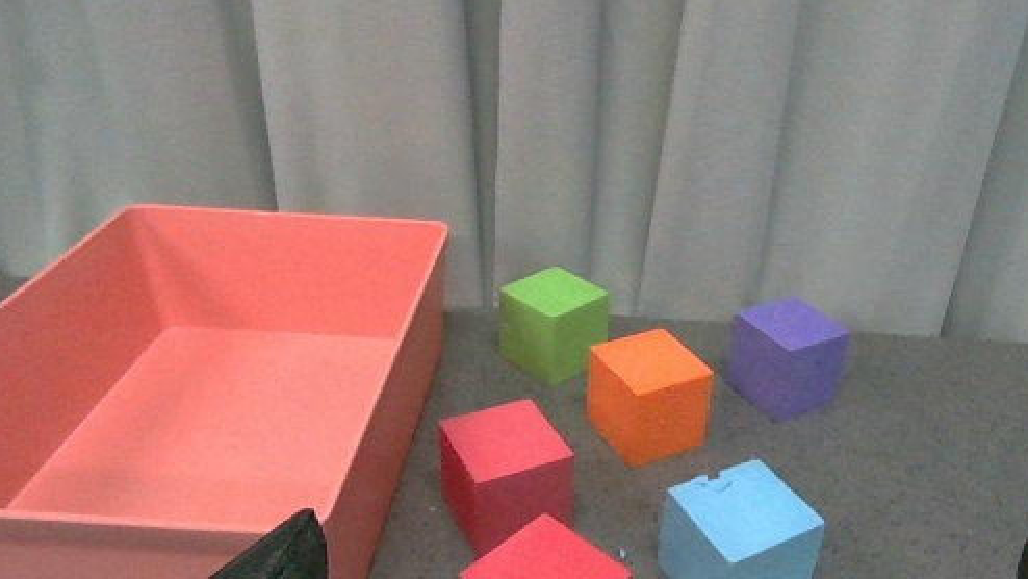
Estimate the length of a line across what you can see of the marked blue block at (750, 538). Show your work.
True span ≈ 8.8 cm
Edges: (666, 573), (813, 512)
Span in the image = √((813 − 666)² + (573 − 512)²) = 159 px
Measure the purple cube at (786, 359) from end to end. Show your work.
True span ≈ 9.5 cm
Edges: (778, 420), (795, 298)
Span in the image = √((795 − 778)² + (420 − 298)²) = 123 px
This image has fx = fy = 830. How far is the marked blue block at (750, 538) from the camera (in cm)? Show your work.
Distance from the camera = focal length × true span ÷ span in the image = 830 × 8.8 ÷ 159 = 45.9 cm
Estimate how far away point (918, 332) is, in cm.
72.6
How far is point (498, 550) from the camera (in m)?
0.40
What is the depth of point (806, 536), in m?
0.43
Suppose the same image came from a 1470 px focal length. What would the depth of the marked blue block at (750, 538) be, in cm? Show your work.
Distance from the camera = focal length × true span ÷ span in the image = 1470 × 8.8 ÷ 159 = 81.4 cm
